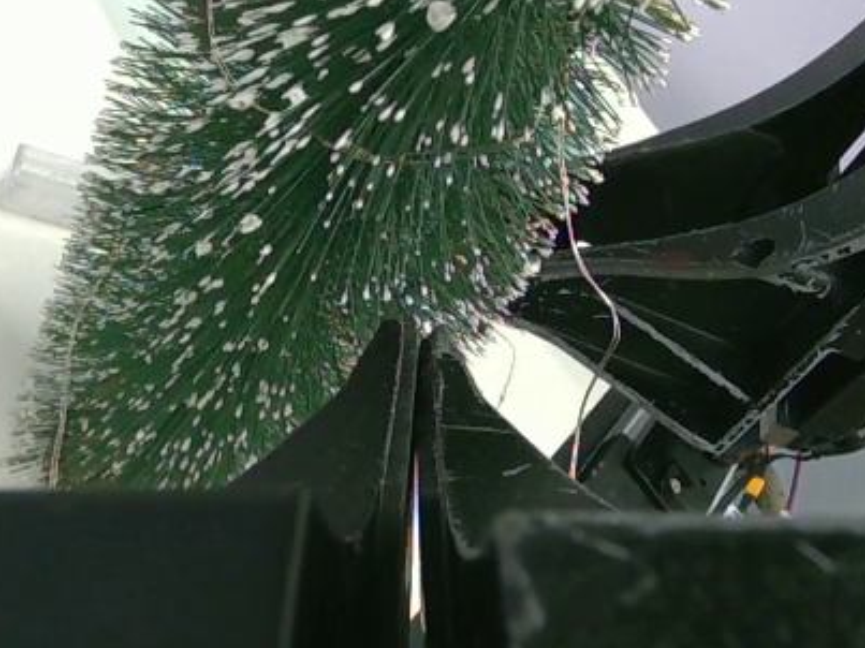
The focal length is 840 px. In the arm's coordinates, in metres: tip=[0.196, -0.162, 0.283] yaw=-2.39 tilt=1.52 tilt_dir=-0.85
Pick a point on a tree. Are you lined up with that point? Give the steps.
Tree: pixel (393, 18)
Where the gripper would land, going straight down: (45, 626)
Gap right in the image ~ -0.035 m, ignoring height (the point only appears right of the landing spot because of the viewpoint)
Gap up in the image ~ 0.015 m
Image right, in the arm's axes = (cos(yaw), sin(yaw)) = (cos(-2.39), sin(-2.39)) = (-0.731, -0.683)
Image up, in the arm's axes = (-sin(yaw), cos(yaw)) = (0.683, -0.731)
Move = gap right * image right + gap up * image up = -0.035 * (-0.731, -0.683) + 0.015 * (0.683, -0.731) = (0.036, 0.013) m
Target = tip + move = (0.196, -0.162) + (0.036, 0.013) = (0.232, -0.149) m
Length of the move = sqrt(0.036**2 + 0.013**2) = 0.038 m
Lined up (within 0.02 m)? 0.038 >= 0.02, so no
